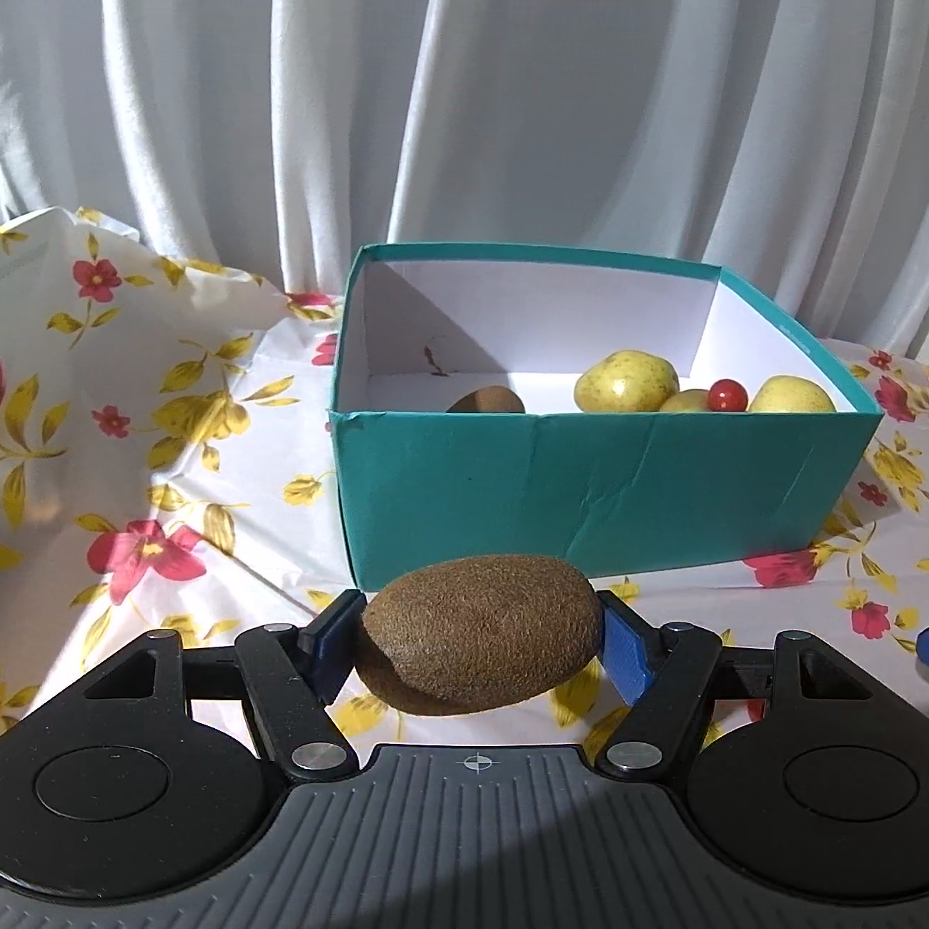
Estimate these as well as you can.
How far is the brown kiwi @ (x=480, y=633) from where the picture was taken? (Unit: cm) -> 11.8 centimetres or so.
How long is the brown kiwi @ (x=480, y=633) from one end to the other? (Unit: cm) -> It measures roughly 6.1 centimetres.
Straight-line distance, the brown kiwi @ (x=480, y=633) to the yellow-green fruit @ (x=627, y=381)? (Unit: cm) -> I get 25.6 centimetres.
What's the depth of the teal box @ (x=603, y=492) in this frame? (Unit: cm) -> Looks like 23.0 centimetres.
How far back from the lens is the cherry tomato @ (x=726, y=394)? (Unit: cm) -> About 29.1 centimetres.
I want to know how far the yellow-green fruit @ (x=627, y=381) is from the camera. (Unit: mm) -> The yellow-green fruit @ (x=627, y=381) sits about 335 millimetres away.
